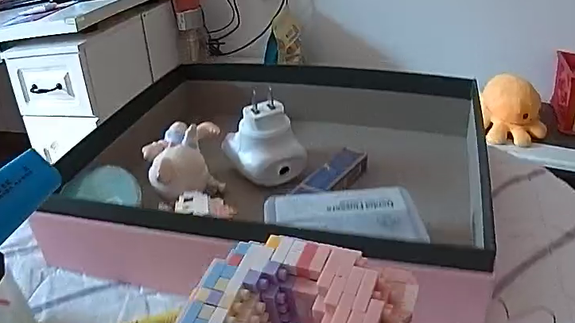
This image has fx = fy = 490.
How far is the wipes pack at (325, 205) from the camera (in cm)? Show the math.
Physical span ≈ 9.0 cm
Endpoints: (268, 199), (419, 215)
Span in pixels = √((419 − 268)² + (215 − 199)²) = 152 px
Distance from the camera = focal length × physical span / span in pixels = 490 × 9.0 / 152 = 29.0 cm
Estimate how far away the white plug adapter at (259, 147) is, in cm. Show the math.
Physical span ≈ 5.0 cm
Endpoints: (232, 162), (293, 131)
Span in pixels = √((293 − 232)² + (162 − 131)²) = 68 px
Distance from the camera = focal length × physical span / span in pixels = 490 × 5.0 / 68 = 36.0 cm
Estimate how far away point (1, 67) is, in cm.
185.9
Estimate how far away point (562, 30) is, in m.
1.16
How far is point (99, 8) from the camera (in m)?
1.03
